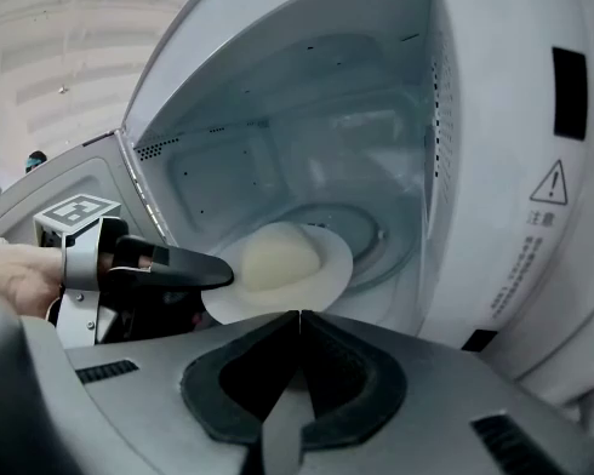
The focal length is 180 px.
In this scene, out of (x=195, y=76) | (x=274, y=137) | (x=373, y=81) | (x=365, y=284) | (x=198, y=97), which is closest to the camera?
(x=195, y=76)

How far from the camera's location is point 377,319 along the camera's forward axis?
0.411ft

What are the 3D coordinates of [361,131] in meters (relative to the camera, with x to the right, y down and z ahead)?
(0.110, -0.179, 0.271)

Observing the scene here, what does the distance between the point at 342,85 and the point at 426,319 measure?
0.893 ft

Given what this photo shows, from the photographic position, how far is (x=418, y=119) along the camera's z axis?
7.84 inches

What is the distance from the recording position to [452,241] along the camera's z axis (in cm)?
4.8

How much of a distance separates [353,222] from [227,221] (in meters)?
0.204

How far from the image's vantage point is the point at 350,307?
14.1 cm

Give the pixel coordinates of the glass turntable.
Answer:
(369, 232)

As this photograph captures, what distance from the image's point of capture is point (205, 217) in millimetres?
267

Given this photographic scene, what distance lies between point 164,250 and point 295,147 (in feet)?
1.019

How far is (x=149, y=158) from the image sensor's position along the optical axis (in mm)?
181

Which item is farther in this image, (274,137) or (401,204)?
(274,137)

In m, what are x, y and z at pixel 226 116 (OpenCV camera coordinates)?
(-0.102, -0.169, 0.219)

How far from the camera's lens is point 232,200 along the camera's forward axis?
305 mm

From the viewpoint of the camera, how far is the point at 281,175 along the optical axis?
388mm

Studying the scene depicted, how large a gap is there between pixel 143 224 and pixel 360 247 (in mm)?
273

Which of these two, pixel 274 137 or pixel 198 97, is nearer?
pixel 198 97

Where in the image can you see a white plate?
[327,275]
